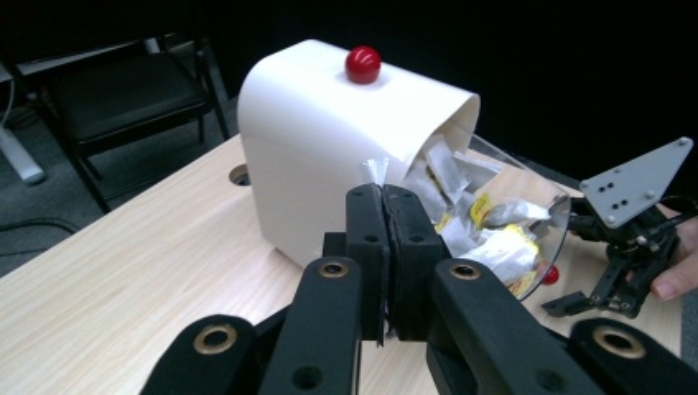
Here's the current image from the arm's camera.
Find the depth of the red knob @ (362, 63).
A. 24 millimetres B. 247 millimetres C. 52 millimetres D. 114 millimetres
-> B.
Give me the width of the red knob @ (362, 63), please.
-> 23 millimetres
